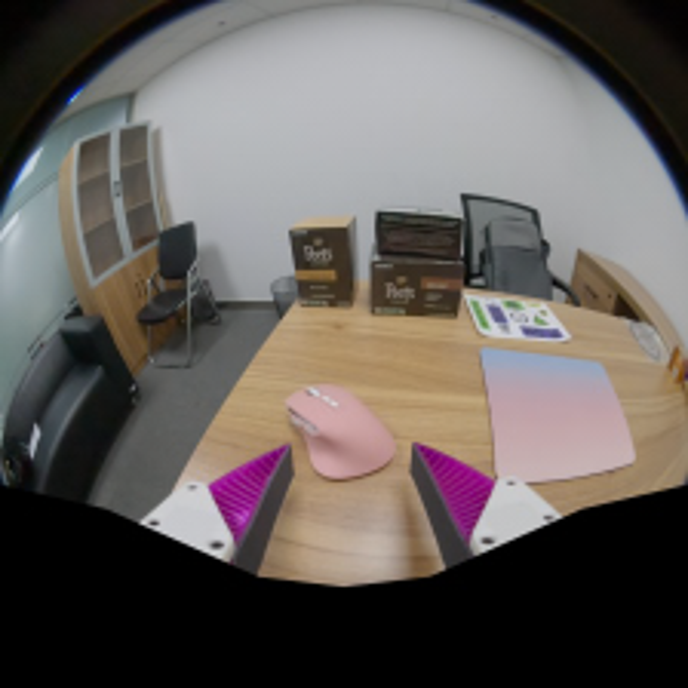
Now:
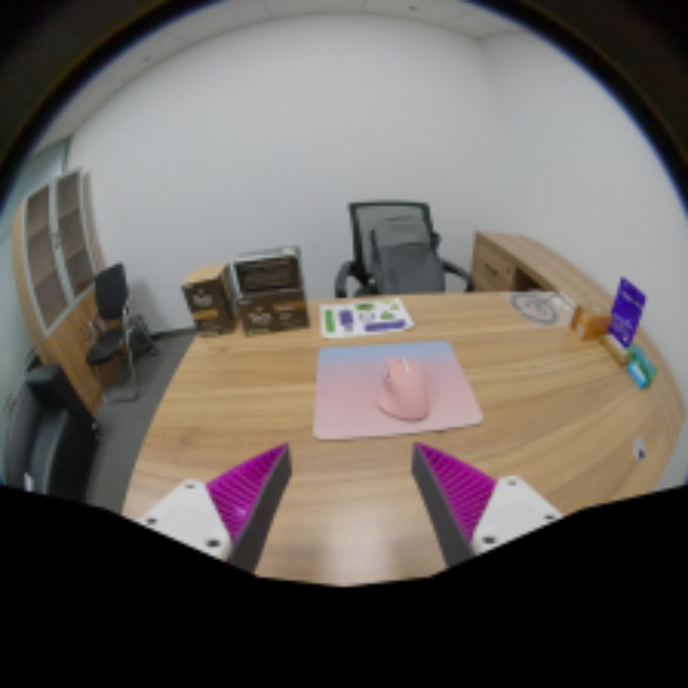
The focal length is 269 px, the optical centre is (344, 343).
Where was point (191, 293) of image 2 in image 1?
[302, 243]
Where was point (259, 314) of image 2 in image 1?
[399, 288]
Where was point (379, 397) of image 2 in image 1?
[563, 425]
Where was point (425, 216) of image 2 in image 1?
[536, 222]
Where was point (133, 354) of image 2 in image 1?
[192, 320]
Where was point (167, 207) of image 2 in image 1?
[251, 170]
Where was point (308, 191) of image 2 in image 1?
[412, 176]
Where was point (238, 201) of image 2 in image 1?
[333, 174]
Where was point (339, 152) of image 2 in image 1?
[446, 140]
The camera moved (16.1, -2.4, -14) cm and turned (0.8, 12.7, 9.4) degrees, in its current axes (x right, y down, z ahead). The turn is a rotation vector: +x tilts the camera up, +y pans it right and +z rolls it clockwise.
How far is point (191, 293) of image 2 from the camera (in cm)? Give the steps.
Same point in image 1: (302, 243)
Lens distortion: too large to triangulate
Depth ≈ 52.0 cm
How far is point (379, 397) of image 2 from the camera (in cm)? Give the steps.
Same point in image 1: (563, 425)
Lens distortion: too large to triangulate
Depth ≈ 41.4 cm
